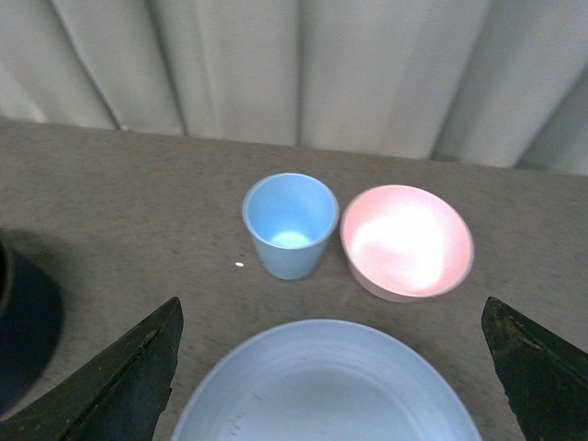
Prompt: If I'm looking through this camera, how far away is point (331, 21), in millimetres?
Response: Around 335 millimetres

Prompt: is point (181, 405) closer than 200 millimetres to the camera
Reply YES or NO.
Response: NO

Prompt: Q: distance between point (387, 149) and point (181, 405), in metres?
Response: Around 0.353 metres

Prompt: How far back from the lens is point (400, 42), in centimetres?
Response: Around 33.3 centimetres

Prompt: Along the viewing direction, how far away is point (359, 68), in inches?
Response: Around 14.4 inches

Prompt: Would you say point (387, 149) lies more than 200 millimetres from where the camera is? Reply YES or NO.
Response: YES

